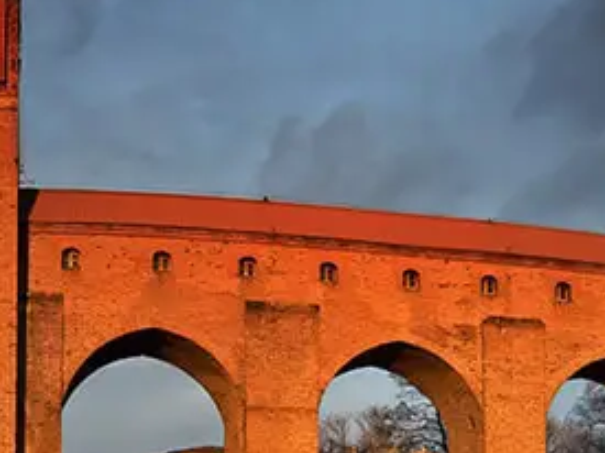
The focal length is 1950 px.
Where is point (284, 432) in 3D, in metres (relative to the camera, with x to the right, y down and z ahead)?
(-0.40, 4.81, 45.74)

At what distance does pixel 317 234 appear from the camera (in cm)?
4779

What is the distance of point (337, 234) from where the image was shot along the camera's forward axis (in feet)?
158

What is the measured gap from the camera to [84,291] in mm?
45240

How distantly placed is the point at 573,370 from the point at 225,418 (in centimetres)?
961

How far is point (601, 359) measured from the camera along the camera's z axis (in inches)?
2007

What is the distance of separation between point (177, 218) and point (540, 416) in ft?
34.6

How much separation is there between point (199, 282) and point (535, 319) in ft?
30.0

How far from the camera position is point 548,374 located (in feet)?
163

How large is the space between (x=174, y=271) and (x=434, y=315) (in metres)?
6.91

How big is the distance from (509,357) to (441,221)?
14.2 feet

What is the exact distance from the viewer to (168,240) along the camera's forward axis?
4615cm

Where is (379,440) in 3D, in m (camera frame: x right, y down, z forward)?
(2.80, 7.78, 70.69)

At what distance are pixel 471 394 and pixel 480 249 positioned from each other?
384 cm

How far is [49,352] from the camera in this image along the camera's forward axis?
145 ft

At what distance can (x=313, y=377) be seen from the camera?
46357 mm

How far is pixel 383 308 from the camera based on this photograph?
48.2 metres

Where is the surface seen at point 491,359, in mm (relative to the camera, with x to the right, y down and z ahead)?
(4732, 3336, 48594)
